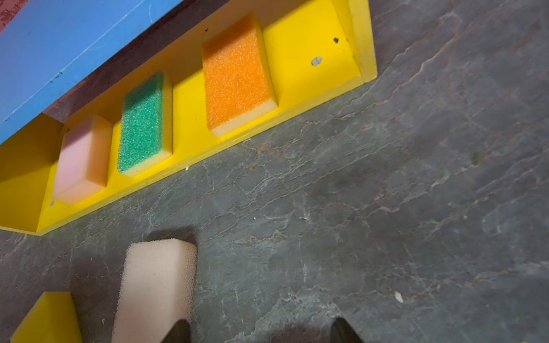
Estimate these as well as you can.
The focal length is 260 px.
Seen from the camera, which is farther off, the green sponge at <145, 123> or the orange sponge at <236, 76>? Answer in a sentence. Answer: Between the green sponge at <145, 123> and the orange sponge at <236, 76>, the object deeper in the scene is the green sponge.
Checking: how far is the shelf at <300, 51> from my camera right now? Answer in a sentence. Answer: Relative to the camera, the shelf at <300, 51> sits at a depth of 265 millimetres.
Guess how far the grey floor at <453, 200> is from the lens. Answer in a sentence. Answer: The grey floor at <453, 200> sits 178 millimetres from the camera.
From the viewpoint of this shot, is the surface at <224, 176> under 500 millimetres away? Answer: yes
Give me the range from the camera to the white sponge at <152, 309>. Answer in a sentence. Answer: Relative to the camera, the white sponge at <152, 309> sits at a depth of 210 millimetres.
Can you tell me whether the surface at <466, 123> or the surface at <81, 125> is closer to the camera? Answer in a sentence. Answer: Looking at the surface at <466, 123> and the surface at <81, 125>, what sits nearer the lens is the surface at <466, 123>.
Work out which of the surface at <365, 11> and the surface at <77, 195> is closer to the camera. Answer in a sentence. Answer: Of the two, the surface at <365, 11> and the surface at <77, 195>, the one nearest the camera is the surface at <365, 11>.
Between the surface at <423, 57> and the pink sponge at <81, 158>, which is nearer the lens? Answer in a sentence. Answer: Between the pink sponge at <81, 158> and the surface at <423, 57>, the one closer to the camera is the surface at <423, 57>.
